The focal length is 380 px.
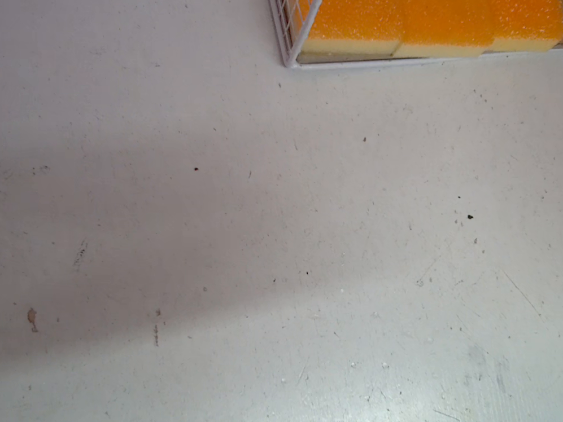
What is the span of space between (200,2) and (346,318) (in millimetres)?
202

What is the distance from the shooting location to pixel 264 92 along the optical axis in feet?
0.806

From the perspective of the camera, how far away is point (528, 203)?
0.273 metres

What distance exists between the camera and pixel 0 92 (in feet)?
0.712

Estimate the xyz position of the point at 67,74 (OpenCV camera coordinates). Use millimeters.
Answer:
(-112, -67, 225)

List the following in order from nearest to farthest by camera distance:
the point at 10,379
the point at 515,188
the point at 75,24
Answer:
the point at 10,379 → the point at 75,24 → the point at 515,188

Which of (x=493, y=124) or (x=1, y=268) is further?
(x=493, y=124)

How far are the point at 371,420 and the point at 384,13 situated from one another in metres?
0.234

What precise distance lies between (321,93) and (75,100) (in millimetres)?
140

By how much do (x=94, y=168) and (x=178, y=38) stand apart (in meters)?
0.087

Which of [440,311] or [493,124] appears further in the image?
[493,124]

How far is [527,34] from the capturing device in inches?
10.20

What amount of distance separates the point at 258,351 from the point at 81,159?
0.136 metres

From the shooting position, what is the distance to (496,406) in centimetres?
23.8

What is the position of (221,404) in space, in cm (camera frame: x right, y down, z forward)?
(-3.1, 10.0, 20.7)

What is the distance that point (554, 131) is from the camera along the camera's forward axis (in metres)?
0.291

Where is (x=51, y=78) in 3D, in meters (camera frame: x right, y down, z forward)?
(-0.119, -0.064, 0.223)

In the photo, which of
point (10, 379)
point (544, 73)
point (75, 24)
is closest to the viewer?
point (10, 379)

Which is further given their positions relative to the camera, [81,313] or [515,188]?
[515,188]

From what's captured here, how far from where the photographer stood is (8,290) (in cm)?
20.0

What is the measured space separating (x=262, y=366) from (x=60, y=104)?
171mm

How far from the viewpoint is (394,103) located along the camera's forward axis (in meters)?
0.263

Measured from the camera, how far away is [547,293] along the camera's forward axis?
0.262m
